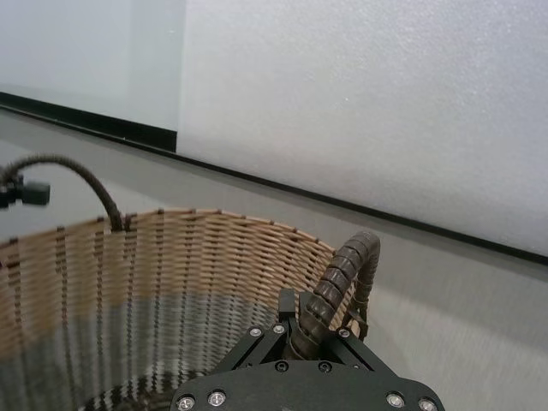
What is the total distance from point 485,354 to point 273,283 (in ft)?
1.050

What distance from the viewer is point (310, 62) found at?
1.747 ft

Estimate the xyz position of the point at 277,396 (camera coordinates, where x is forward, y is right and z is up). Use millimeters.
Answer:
(100, 1, -56)

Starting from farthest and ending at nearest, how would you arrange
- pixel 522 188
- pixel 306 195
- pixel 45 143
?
pixel 45 143 > pixel 306 195 > pixel 522 188

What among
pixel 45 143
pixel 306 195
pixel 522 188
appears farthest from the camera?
pixel 45 143

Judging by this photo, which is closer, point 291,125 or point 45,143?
point 291,125

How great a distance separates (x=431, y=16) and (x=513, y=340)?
1.450 ft

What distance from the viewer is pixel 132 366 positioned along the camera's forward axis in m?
0.440

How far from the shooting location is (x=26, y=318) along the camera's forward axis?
0.333m

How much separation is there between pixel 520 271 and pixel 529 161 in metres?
0.146

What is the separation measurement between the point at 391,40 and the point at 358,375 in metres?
0.471

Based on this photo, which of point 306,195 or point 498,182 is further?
point 306,195

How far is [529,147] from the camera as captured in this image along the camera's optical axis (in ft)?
1.300

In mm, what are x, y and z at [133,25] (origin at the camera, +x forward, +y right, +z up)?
(767, -323, 417)

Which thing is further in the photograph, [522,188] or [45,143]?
[45,143]

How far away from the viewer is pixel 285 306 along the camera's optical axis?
161 mm

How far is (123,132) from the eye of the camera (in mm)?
852

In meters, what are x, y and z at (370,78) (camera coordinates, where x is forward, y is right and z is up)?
(0.486, 0.139, 0.186)

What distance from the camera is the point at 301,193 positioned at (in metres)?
0.575

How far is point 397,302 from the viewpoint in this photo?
20.96 inches

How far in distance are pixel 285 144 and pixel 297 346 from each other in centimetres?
47.7

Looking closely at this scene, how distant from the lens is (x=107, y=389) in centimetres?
42.2

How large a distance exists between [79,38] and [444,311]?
3.548 ft
